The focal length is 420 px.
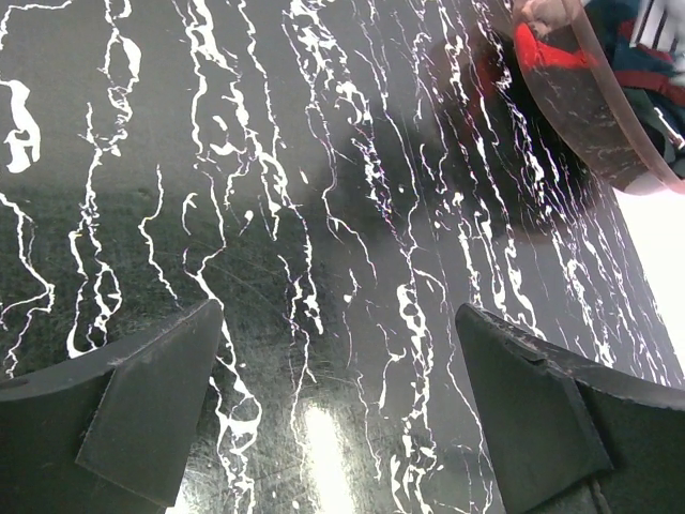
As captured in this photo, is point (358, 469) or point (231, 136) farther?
point (231, 136)

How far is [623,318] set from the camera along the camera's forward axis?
0.578 meters

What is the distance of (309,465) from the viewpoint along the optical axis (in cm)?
24.6

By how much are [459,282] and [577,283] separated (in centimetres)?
23.7

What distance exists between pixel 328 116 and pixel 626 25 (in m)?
0.414

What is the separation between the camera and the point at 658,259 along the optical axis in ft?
2.350

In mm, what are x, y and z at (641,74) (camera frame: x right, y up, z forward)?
(346, 217, 480)

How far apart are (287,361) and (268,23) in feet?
0.890

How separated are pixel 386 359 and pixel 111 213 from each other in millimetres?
201

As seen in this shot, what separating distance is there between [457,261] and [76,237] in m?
0.303

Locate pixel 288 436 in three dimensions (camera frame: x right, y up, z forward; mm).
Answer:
(-33, -103, 243)

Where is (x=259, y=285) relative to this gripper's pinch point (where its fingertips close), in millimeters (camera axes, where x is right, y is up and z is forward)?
(-51, 4, 113)

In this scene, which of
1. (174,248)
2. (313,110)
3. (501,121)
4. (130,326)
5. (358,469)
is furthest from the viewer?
(501,121)

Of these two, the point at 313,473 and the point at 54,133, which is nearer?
the point at 54,133

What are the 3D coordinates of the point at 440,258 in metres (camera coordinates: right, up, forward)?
(0.087, 0.002, 0.377)

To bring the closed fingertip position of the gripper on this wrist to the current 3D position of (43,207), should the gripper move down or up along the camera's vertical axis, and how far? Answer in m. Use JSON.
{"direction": "up", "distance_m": 0.046}

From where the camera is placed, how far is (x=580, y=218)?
0.593 metres

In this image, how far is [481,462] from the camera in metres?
0.330

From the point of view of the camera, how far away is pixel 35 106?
217mm

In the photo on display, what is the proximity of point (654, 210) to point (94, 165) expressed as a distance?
2.757 feet

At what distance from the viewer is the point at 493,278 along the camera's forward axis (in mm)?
417

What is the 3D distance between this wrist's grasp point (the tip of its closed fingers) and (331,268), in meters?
0.152

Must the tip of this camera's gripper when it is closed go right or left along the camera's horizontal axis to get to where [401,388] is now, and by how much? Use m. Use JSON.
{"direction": "right", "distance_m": 0.044}

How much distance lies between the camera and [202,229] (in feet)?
0.825

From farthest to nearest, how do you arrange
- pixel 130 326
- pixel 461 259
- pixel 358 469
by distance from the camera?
pixel 461 259 > pixel 358 469 > pixel 130 326

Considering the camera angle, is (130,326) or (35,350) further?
(130,326)

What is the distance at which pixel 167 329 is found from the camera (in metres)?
0.112
